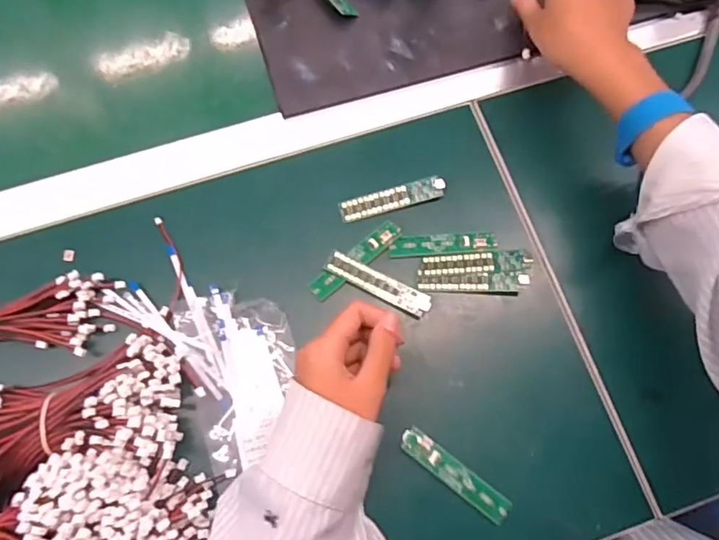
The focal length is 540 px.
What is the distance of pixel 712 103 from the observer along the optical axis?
1.579 ft

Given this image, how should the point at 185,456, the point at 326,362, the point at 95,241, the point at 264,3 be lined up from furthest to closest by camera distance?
1. the point at 264,3
2. the point at 95,241
3. the point at 185,456
4. the point at 326,362

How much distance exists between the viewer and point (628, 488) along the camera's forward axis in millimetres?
373

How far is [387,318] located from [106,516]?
0.659 ft

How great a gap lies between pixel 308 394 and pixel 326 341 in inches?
1.31

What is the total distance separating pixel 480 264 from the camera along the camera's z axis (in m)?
0.407

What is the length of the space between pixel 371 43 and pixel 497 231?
0.638 ft

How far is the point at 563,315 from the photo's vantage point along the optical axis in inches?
15.75

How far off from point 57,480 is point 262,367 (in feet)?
0.462

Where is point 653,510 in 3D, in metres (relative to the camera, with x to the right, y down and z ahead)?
(0.198, 0.163, 0.370)

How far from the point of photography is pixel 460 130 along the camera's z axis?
1.457 feet

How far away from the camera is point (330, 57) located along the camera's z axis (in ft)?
1.495

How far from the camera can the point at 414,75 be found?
452 millimetres

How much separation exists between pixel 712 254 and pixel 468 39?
263 millimetres

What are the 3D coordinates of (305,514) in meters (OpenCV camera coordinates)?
(-0.030, 0.136, 0.303)

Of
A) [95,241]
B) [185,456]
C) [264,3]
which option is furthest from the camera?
[264,3]

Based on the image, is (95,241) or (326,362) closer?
(326,362)

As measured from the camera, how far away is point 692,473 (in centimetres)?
37.0

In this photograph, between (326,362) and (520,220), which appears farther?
(520,220)

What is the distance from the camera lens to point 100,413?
1.138 ft

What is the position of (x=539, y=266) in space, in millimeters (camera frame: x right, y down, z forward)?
(134, -3, 405)

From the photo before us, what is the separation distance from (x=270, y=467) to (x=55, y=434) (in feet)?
0.479

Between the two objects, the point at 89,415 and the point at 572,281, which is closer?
the point at 89,415
